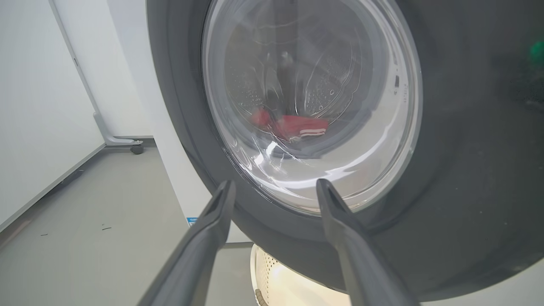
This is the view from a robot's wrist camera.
- If you stretched a string from the spot at pixel x=63, y=256 straight to the spot at pixel x=63, y=245, how long would it be? Measure in centimeters. No need to be exact. Tell me briefly.
- Around 3cm.
- In three-dimensional space, how far apart are the spot at pixel x=50, y=275 and the spot at pixel x=114, y=244? Measure in centimeters. No need to be exact. Answer in a sentence.
- The distance is about 13cm.
- Give the 3D distance separating the spot at pixel x=101, y=262 and the spot at pixel x=70, y=223. Measure in centimeters. No need to be exact. Tell me briefly.
- Best guess: 16cm.
- Range to the spot at pixel x=114, y=244? Measure in centimeters. No need to be exact. Tell me briefly.
- 49cm from the camera.
